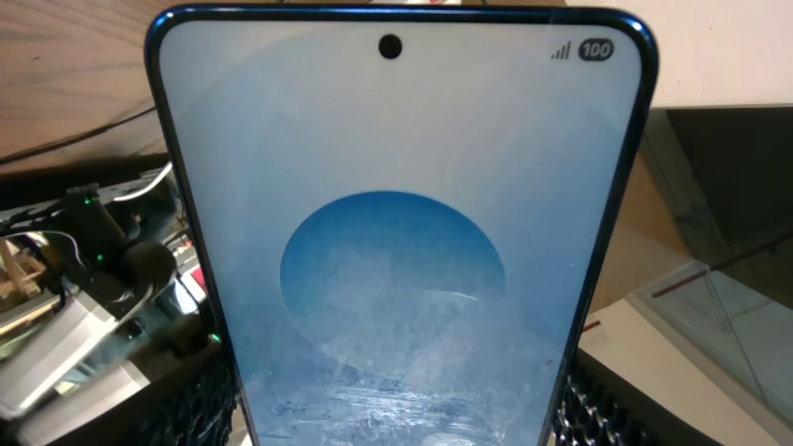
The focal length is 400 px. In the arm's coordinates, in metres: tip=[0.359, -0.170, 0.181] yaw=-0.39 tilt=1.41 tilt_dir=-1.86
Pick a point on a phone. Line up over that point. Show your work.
Phone: at (403, 140)
Going straight down, the gripper lands at: (395, 365)
Gap right in the image ≈ 0.030 m
Gap up in the image ≈ 0.016 m
Image right, in the arm's axes = (cos(yaw), sin(yaw)) = (cos(-0.39), sin(-0.39)) = (0.925, -0.380)
Image up, in the arm's axes = (-sin(yaw), cos(yaw)) = (0.380, 0.925)
Move = gap right × image right + gap up × image up = 0.030 × (0.925, -0.380) + 0.016 × (0.380, 0.925) = (0.034, 0.003) m
Target = tip + move = (0.359, -0.170) + (0.034, 0.003) = (0.393, -0.167) m
Length of the move = √(0.034² + 0.003²) = 0.034 m
Lined up before moving (within 0.02 m)? 0.034 ≥ 0.02, so no
